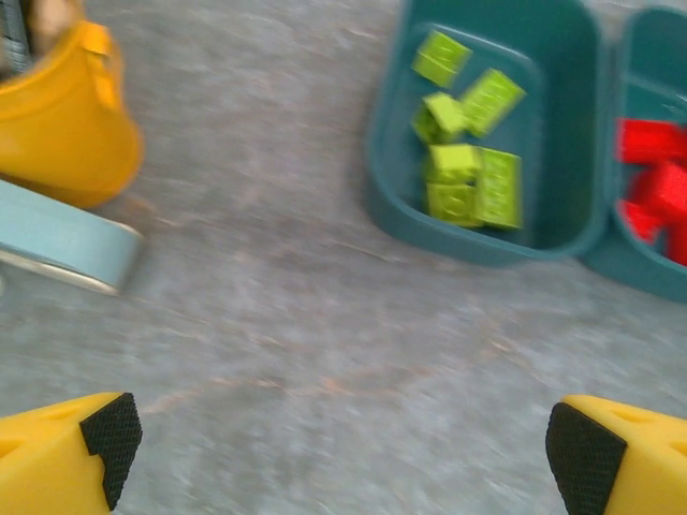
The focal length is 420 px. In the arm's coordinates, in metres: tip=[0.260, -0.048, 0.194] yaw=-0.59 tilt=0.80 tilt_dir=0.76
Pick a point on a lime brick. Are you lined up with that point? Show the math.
Lime brick: at (442, 56)
Spot straight below the gripper: (283, 406)
Error right in the picture ≈ 0.122 m
Error up in the picture ≈ 0.278 m
Picture right, in the arm's axes = (cos(yaw), sin(yaw)) = (cos(-0.59), sin(-0.59)) = (0.831, -0.556)
Picture up, in the arm's axes = (-sin(yaw), cos(yaw)) = (0.556, 0.831)
Move = error right * picture right + error up * picture up = 0.122 * (0.831, -0.556) + 0.278 * (0.556, 0.831) = (0.256, 0.163) m
New position = tip + move = (0.260, -0.048) + (0.256, 0.163) = (0.516, 0.115) m
Length of the move = sqrt(0.256^2 + 0.163^2) = 0.303 m
Lined up (within 0.02 m)? 0.303 >= 0.02, so no
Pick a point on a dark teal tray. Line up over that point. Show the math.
Dark teal tray: at (547, 43)
Spot straight below the gripper: (283, 406)
Error right in the picture ≈ 0.217 m
Error up in the picture ≈ 0.297 m
Picture right, in the arm's axes = (cos(yaw), sin(yaw)) = (cos(-0.59), sin(-0.59)) = (0.831, -0.556)
Picture up, in the arm's axes = (-sin(yaw), cos(yaw)) = (0.556, 0.831)
Move = error right * picture right + error up * picture up = 0.217 * (0.831, -0.556) + 0.297 * (0.556, 0.831) = (0.345, 0.126) m
New position = tip + move = (0.260, -0.048) + (0.345, 0.126) = (0.605, 0.078) m
Length of the move = sqrt(0.345^2 + 0.126^2) = 0.367 m
Already lined up (within 0.02 m)? 0.367 >= 0.02, so no
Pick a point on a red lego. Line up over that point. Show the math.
Red lego: at (647, 142)
Spot straight below the gripper: (283, 406)
Error right in the picture ≈ 0.301 m
Error up in the picture ≈ 0.210 m
Picture right, in the arm's axes = (cos(yaw), sin(yaw)) = (cos(-0.59), sin(-0.59)) = (0.831, -0.556)
Picture up, in the arm's axes = (-sin(yaw), cos(yaw)) = (0.556, 0.831)
Move = error right * picture right + error up * picture up = 0.301 * (0.831, -0.556) + 0.210 * (0.556, 0.831) = (0.367, 0.007) m
New position = tip + move = (0.260, -0.048) + (0.367, 0.007) = (0.627, -0.041) m
Length of the move = sqrt(0.367^2 + 0.007^2) = 0.367 m
Already lined up (within 0.02 m)? 0.367 >= 0.02, so no
